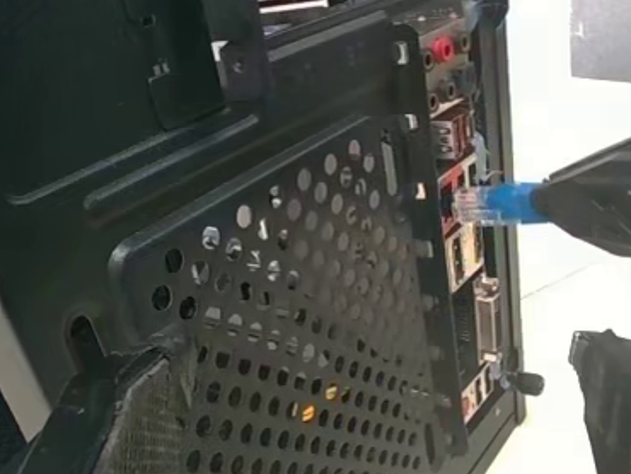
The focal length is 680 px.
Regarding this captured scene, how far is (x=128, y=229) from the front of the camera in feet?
0.412

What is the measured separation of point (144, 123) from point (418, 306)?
0.383ft

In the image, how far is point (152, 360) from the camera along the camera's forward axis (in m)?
0.097

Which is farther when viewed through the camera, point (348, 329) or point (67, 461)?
point (348, 329)

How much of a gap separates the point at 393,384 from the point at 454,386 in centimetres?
3.5

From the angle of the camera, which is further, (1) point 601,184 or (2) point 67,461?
(1) point 601,184

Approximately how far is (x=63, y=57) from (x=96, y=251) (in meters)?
0.033

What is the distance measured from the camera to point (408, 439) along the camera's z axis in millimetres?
218

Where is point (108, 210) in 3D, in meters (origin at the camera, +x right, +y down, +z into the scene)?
(-0.037, -0.005, 0.122)

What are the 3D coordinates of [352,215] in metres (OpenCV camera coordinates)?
(0.010, -0.005, 0.180)

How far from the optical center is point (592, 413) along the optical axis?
96 mm

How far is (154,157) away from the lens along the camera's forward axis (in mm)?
130

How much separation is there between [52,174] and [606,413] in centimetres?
9.3

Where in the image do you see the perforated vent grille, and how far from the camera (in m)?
[297, 393], 0.170 m

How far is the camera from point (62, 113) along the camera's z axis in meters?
0.114

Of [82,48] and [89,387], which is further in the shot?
[82,48]

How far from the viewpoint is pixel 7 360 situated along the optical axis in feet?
0.368

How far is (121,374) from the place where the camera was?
0.292ft
